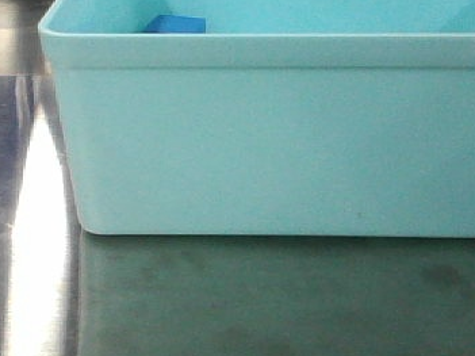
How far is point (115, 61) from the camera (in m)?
0.260
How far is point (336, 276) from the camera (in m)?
0.305
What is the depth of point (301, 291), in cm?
30.8
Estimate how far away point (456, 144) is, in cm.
27.8
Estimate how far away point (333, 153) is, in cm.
27.9
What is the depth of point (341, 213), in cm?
29.2
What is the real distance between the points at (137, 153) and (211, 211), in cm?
4.4
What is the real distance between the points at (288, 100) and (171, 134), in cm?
5.1
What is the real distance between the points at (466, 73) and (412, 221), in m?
0.073
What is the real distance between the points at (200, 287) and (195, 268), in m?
0.010
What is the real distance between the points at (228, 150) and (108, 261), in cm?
7.8
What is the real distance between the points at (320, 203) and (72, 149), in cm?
10.9
